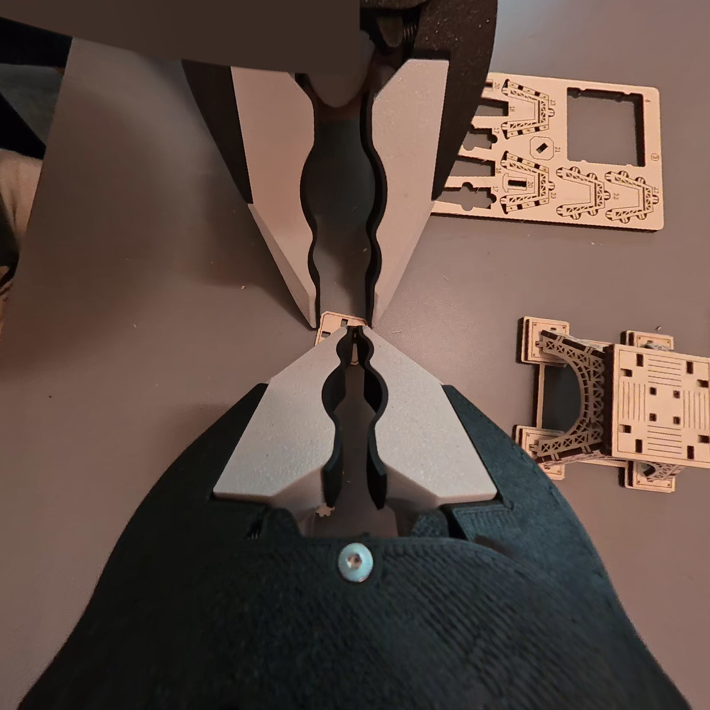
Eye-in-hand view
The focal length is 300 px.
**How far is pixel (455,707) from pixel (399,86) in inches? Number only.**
5.7

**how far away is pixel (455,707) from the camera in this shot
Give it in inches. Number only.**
1.4

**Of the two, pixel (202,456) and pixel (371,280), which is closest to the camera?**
pixel (202,456)

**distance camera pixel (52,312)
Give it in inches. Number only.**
6.1

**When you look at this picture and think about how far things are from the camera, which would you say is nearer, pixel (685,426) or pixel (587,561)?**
pixel (587,561)

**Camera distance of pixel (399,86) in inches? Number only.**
3.9

